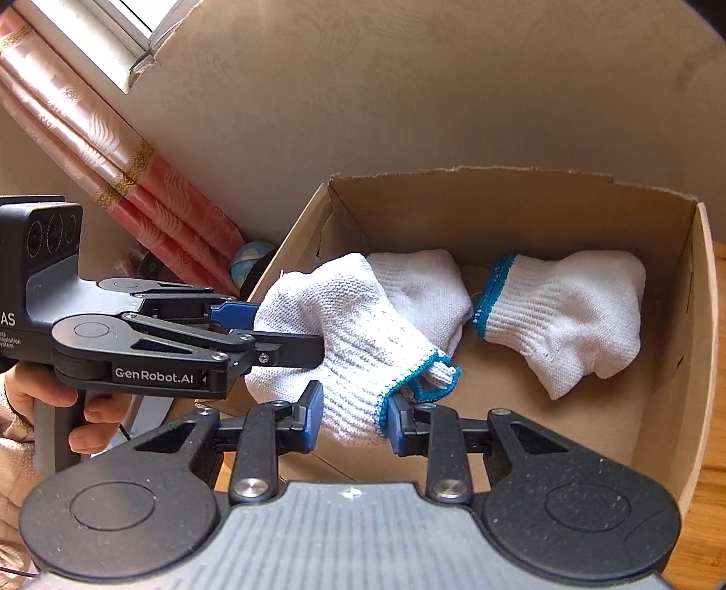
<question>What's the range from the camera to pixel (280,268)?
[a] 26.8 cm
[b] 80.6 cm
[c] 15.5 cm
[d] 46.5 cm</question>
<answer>[a] 26.8 cm</answer>
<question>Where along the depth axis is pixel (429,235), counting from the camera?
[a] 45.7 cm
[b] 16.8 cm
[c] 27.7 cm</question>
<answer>[c] 27.7 cm</answer>
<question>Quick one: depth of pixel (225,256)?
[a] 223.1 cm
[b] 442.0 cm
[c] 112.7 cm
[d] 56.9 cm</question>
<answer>[c] 112.7 cm</answer>
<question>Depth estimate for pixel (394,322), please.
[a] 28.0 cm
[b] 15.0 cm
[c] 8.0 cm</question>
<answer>[b] 15.0 cm</answer>
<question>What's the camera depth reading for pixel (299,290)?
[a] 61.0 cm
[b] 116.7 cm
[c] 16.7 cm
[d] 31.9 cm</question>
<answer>[c] 16.7 cm</answer>
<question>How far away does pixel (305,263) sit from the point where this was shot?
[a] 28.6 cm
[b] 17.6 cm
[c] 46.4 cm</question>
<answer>[a] 28.6 cm</answer>
